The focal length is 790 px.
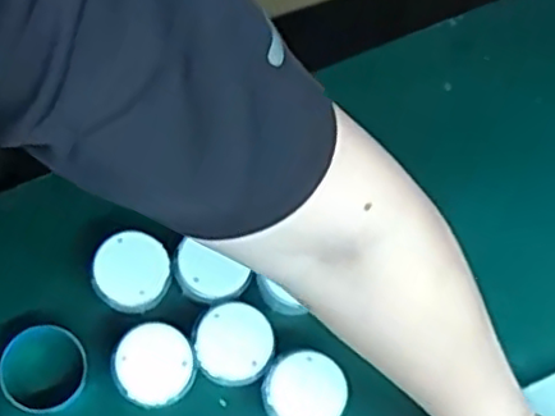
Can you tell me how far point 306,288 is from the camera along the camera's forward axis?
0.401 m

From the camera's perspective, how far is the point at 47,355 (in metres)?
0.636

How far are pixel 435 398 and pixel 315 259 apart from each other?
151 mm

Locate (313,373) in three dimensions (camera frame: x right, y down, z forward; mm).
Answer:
(28, 132, 640)

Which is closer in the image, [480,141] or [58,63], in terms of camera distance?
[58,63]

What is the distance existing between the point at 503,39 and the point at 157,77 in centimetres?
65.5

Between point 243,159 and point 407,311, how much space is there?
165 millimetres

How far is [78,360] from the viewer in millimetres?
637

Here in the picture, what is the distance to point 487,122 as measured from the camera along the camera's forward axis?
0.812 meters

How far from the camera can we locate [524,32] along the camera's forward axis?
84.4cm

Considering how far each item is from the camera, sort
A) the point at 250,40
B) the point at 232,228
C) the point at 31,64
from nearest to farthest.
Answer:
the point at 31,64 < the point at 250,40 < the point at 232,228

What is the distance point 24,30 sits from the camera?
0.720 feet

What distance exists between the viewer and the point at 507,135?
0.810 meters

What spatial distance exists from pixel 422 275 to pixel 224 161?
15.9 cm

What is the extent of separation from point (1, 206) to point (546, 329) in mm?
499

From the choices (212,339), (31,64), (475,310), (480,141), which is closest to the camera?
(31,64)

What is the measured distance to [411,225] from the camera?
0.390 metres

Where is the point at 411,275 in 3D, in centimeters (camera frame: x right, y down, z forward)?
(6.6, 3.4, 40.7)

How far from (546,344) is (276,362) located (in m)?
0.252

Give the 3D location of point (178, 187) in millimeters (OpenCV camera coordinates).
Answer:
(-38, -8, 301)

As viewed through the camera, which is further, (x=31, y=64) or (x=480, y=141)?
(x=480, y=141)

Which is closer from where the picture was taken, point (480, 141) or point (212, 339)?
point (212, 339)

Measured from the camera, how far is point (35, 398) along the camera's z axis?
2.066ft
